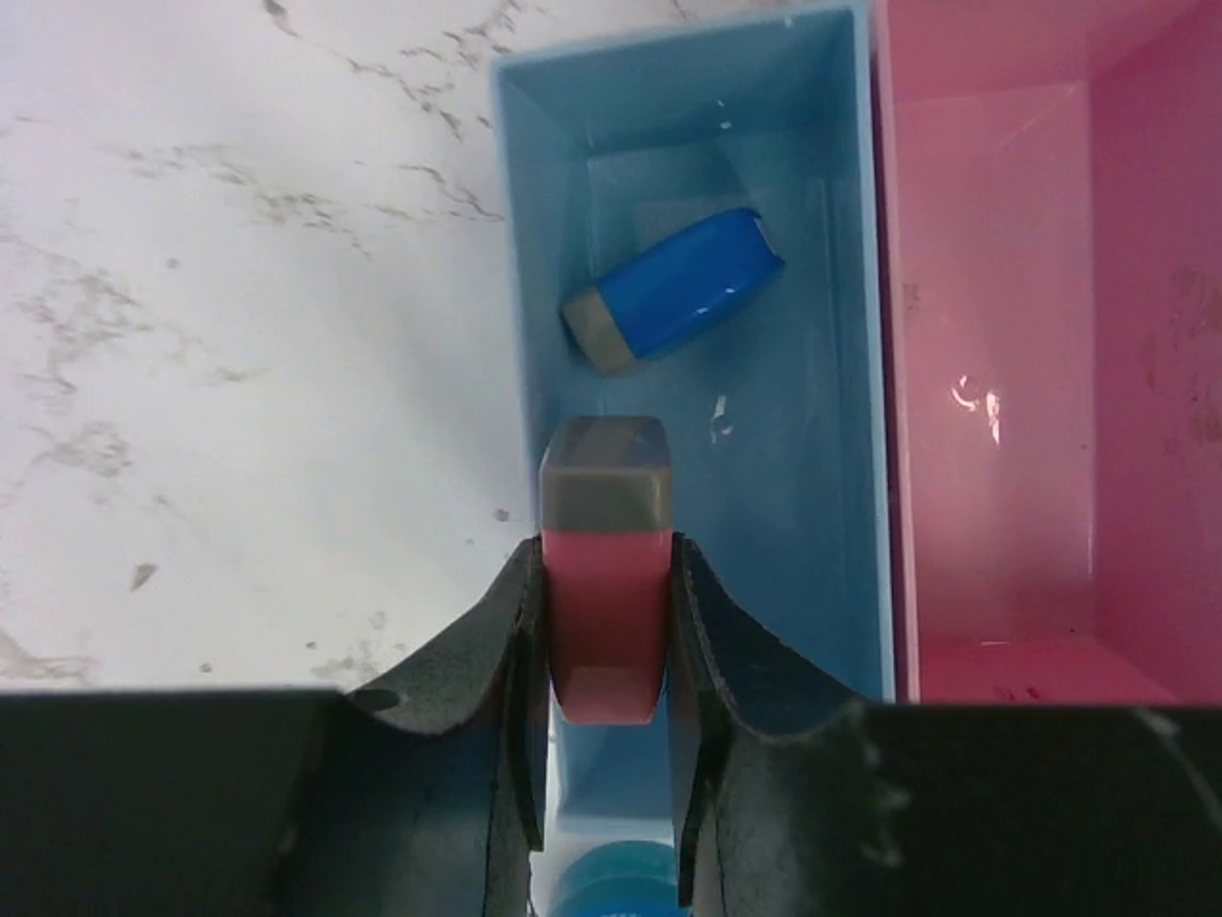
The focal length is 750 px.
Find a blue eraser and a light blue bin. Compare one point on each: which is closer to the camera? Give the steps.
Blue eraser: at (701, 272), depth ~ 17.4 cm
Light blue bin: at (638, 134), depth ~ 20.0 cm
Compare the depths: 17.4 < 20.0
Answer: blue eraser
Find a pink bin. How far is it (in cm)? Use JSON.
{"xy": [1051, 125], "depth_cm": 20.5}
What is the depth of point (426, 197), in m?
0.225
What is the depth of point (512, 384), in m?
0.230
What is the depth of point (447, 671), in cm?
8.4
